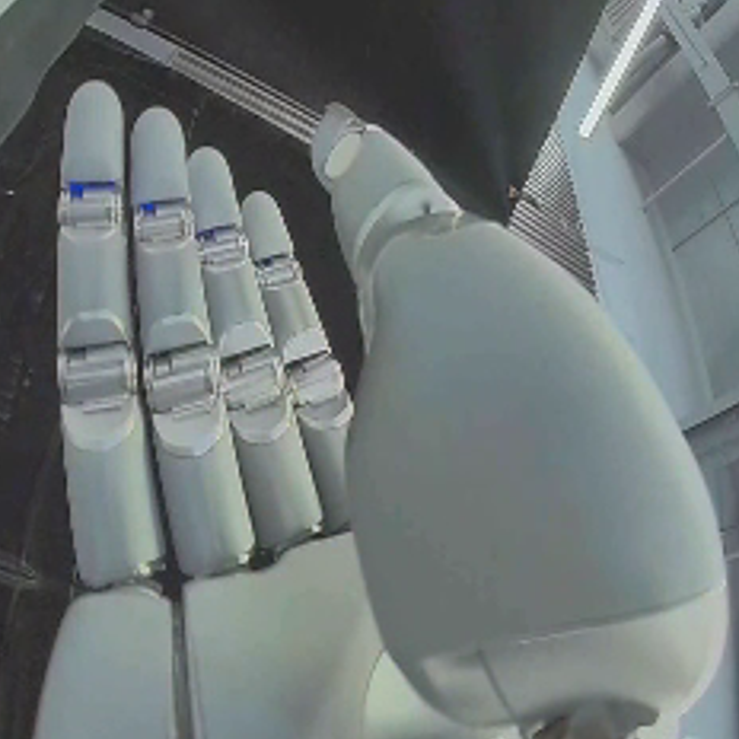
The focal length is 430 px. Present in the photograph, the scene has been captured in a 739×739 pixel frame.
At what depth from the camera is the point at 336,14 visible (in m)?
0.936

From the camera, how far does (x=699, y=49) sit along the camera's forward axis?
1707 mm

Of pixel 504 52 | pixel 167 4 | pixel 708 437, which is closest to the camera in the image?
pixel 167 4

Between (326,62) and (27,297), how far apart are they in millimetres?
842

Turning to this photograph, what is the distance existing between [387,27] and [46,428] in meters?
1.084

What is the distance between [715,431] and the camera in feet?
5.520

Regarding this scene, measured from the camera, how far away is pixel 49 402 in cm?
67.1

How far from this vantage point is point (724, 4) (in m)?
1.738

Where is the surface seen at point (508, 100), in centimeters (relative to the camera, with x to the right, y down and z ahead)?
(43.5, -67.2, 118.6)

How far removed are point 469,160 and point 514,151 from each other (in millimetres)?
169

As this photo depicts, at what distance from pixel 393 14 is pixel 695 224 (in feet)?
7.290

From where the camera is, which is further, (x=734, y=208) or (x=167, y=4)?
(x=734, y=208)

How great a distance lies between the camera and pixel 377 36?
3.260 feet

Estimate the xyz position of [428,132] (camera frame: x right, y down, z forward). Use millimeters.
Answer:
(175, -571, 1198)

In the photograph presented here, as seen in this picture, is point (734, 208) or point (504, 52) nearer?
point (504, 52)

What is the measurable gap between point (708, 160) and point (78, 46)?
3059 millimetres

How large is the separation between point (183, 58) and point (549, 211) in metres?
1.388

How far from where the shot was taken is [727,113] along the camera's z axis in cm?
162.7

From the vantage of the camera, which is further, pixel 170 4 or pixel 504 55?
pixel 504 55

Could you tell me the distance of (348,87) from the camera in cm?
106.1

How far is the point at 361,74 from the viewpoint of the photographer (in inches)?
41.36

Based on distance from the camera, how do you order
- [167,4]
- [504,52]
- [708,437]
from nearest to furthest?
[167,4], [504,52], [708,437]

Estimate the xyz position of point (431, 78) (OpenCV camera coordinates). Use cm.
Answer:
(17.3, -66.6, 109.6)
